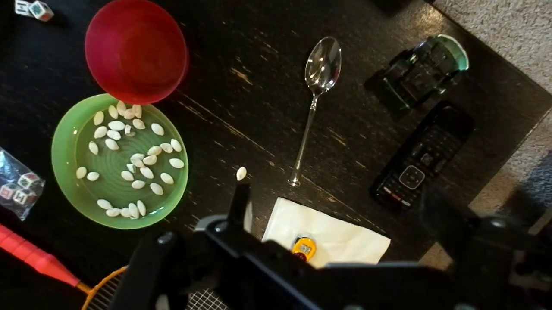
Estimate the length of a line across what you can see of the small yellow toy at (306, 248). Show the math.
True span ≈ 3.2 cm
Opposite edges: (295, 241), (315, 253)
Span in pixels = √((315 − 295)² + (253 − 241)²) = 23 px
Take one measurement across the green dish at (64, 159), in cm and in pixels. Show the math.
True span ≈ 18.6 cm
Opposite edges: (51, 145), (187, 181)
Span in pixels = √((187 − 51)² + (181 − 145)²) = 141 px
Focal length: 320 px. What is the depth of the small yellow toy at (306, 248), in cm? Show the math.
Distance = focal length × true span / span in pixels = 320 × 3.2 / 23 = 44.5 cm
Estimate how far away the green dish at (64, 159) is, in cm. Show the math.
Distance = focal length × true span / span in pixels = 320 × 18.6 / 141 = 42.2 cm
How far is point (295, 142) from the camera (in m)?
0.42
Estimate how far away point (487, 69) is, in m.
0.39
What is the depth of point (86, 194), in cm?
44.9
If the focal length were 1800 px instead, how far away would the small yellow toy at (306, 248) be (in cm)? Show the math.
Distance = focal length × true span / span in pixels = 1800 × 3.2 / 23 = 250.4 cm
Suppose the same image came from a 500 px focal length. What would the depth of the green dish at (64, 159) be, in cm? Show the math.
Distance = focal length × true span / span in pixels = 500 × 18.6 / 141 = 66.0 cm
